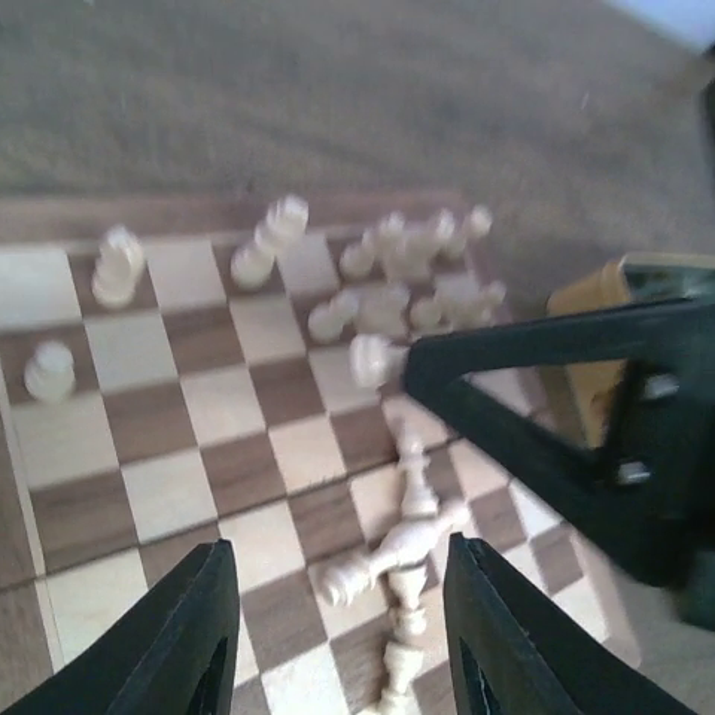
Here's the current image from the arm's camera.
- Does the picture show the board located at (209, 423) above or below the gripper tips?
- above
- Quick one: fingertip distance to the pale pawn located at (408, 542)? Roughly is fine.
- 16 centimetres
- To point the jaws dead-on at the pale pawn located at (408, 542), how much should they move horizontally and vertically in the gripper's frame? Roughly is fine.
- right: 3 centimetres, down: 10 centimetres
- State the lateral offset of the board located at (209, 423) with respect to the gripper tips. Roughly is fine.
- left: 5 centimetres
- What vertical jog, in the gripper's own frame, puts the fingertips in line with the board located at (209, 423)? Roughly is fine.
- down: 5 centimetres
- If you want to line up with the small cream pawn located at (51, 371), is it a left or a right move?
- left
